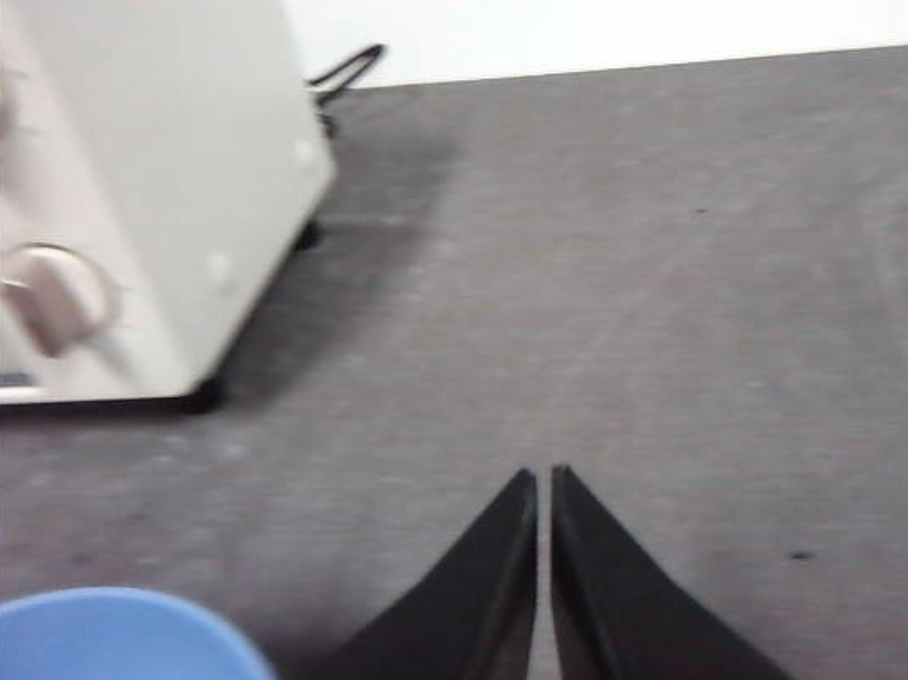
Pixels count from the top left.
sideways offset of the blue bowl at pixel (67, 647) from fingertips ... Left: 122 millimetres.
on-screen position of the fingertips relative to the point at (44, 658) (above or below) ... Above.
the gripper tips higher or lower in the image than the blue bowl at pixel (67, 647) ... Higher.
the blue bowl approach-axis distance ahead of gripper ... 45 millimetres.
